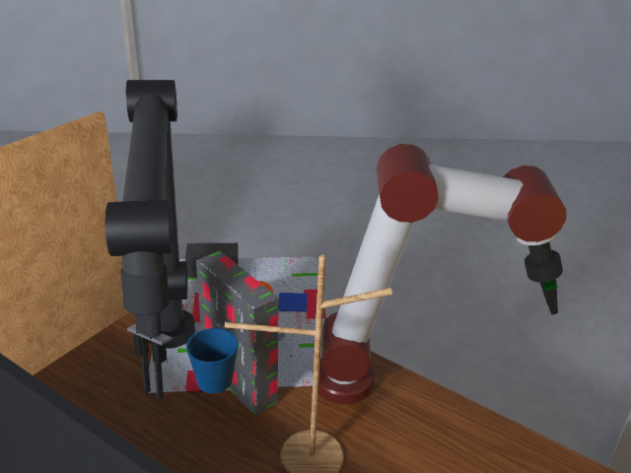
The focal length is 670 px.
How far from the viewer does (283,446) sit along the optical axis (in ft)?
4.378

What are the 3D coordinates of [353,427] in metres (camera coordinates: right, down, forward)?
(0.080, 0.401, 1.400)

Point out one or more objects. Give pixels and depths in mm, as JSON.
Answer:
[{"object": "box", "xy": [245, 305], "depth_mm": 1272}, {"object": "cup", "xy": [213, 351], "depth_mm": 1166}, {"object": "tile", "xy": [292, 302], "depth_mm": 1734}]

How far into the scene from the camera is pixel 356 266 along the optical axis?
4.312 feet

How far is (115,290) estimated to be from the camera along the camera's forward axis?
210.4 cm

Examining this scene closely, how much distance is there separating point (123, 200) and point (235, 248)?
71.1 cm

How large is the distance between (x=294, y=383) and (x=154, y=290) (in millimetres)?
510

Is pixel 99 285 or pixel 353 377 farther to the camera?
pixel 99 285

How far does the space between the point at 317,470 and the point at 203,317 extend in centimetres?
40.3

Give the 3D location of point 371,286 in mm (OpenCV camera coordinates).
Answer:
(109, 97, 1302)

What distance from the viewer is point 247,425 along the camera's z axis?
1.396 meters

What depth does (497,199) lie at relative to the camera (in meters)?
1.205

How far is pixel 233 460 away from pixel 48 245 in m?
0.863

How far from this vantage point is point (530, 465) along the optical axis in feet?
4.366

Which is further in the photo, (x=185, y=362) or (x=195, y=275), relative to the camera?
(x=195, y=275)

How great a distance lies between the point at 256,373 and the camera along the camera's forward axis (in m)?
1.348

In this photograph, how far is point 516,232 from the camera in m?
1.226

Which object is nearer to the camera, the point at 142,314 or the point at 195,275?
the point at 142,314
